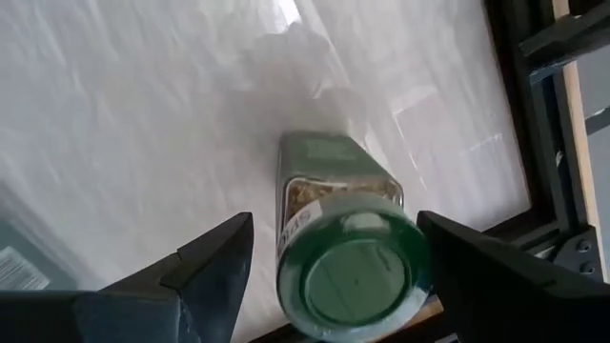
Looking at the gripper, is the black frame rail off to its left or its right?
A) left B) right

B

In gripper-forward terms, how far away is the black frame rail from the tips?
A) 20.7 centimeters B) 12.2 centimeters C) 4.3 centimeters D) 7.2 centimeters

D

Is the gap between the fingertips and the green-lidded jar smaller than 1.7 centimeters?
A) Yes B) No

B

